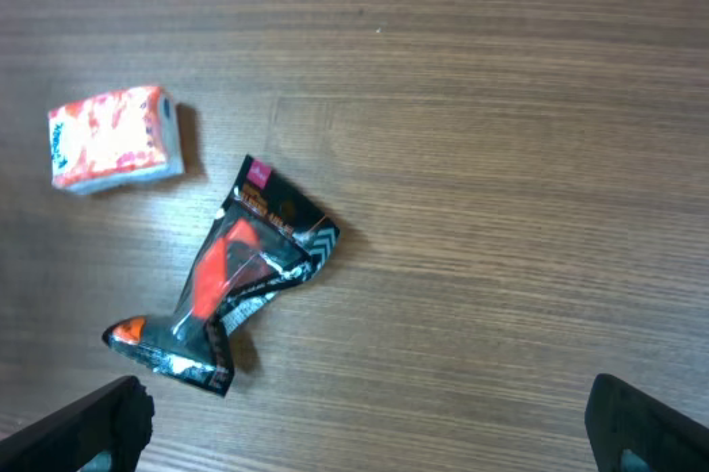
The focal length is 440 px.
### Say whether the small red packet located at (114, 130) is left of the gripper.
yes

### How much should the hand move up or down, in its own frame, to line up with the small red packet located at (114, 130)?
20 millimetres up

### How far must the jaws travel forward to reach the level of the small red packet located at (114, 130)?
187 millimetres

